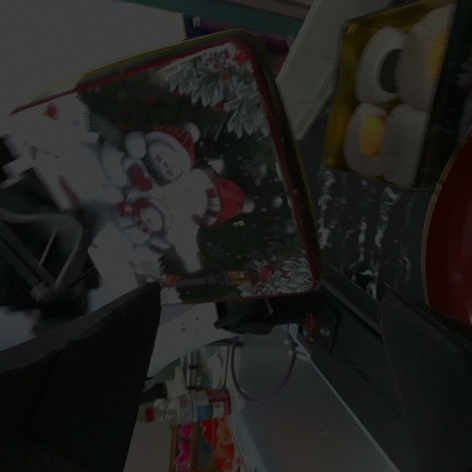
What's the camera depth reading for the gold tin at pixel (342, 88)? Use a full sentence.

Relative to the camera, the gold tin at pixel (342, 88) sits at a depth of 0.47 meters.

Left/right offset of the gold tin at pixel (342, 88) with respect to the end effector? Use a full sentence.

The horizontal offset in the image from the tool tip to the gold tin at pixel (342, 88) is 0.09 meters right.

